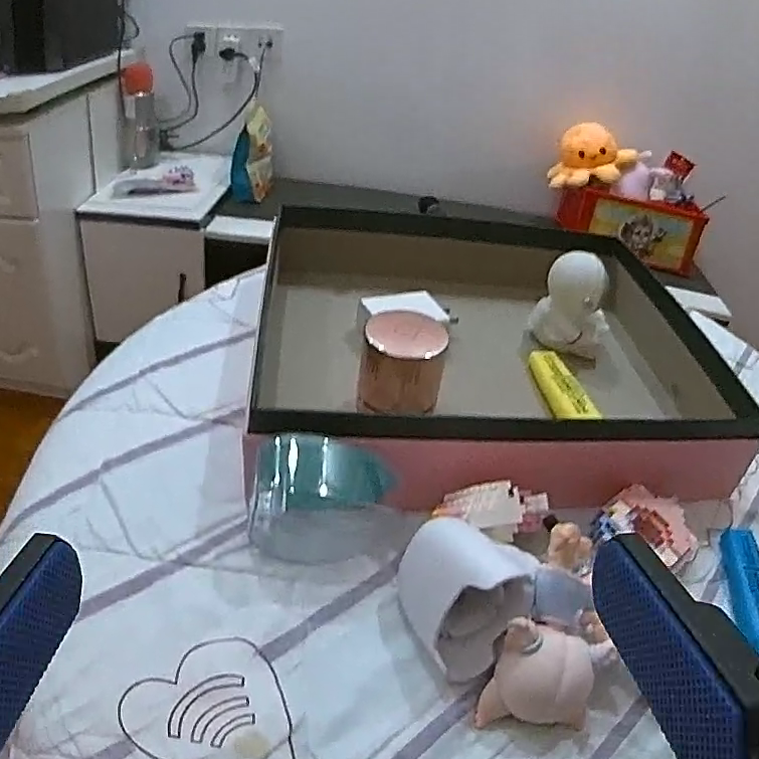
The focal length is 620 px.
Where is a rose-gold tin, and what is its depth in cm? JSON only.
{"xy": [404, 363], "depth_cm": 31.0}
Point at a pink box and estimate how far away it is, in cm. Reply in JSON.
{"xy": [498, 468], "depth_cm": 28.2}
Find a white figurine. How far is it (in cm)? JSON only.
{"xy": [575, 305], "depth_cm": 38.8}
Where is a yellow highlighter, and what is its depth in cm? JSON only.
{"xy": [563, 385], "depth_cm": 35.9}
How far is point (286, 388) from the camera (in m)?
0.363
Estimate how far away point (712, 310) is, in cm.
117.1
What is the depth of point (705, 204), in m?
1.406
